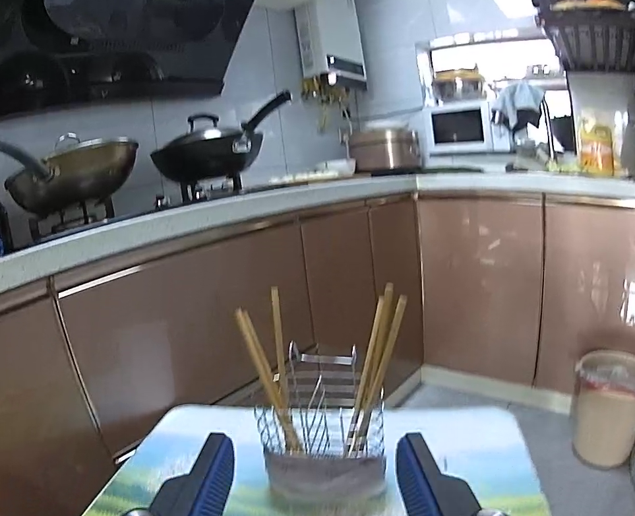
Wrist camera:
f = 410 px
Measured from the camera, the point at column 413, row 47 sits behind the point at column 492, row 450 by 129.3 cm.
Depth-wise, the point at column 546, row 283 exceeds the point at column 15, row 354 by 66.1 cm.
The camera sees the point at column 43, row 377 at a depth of 49.3 cm.
